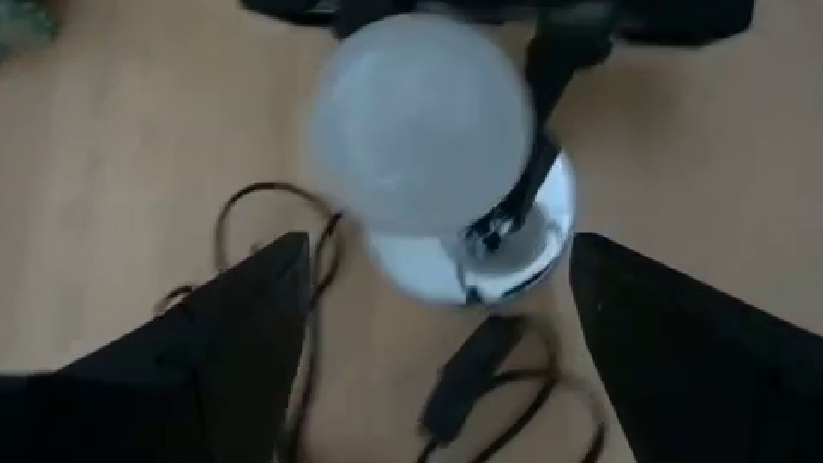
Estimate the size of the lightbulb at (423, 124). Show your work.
Physical size ≈ 5.4 cm
Edge pixels: (311, 124), (532, 124)
Size in pixels = 532 - 311 = 221 px
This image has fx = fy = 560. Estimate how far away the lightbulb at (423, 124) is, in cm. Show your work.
Depth = focal length · physical size / size in pixels = 560 · 5.4 / 221 = 13.7 cm
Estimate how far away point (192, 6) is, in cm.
35.2
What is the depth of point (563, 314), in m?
0.247
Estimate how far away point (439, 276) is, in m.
0.260
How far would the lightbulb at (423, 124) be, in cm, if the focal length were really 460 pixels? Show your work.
Depth = focal length · physical size / size in pixels = 460 · 5.4 / 221 = 11.2 cm
